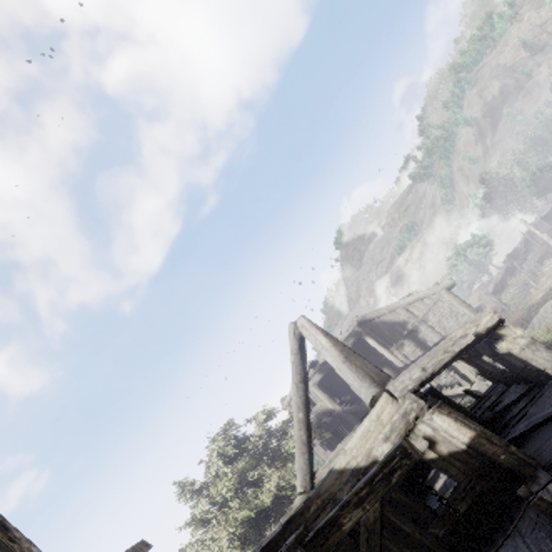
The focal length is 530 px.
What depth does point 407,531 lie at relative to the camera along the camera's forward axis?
30.7 ft

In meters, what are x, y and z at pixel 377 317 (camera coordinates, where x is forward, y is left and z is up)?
(34.07, -6.64, -2.87)

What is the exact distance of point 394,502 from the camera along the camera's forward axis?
9.54 meters

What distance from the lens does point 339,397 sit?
112 feet

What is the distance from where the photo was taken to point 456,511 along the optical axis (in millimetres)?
3812

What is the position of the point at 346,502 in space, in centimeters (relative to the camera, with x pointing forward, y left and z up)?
(400, -57, -182)

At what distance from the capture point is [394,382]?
32.9 ft

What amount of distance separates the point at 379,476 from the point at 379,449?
242 inches

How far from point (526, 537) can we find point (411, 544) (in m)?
2.35

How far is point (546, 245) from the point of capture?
69010 mm

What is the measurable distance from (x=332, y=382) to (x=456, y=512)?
31.1 m

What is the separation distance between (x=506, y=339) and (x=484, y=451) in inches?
83.7

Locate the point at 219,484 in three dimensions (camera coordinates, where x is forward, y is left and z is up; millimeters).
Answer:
(28221, 3093, -11662)

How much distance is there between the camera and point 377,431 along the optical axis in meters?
9.86

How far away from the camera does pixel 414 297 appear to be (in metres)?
33.5

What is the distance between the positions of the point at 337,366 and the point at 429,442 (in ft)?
9.25

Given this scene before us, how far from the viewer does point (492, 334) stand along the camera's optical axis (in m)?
9.86

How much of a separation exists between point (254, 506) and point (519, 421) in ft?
54.6
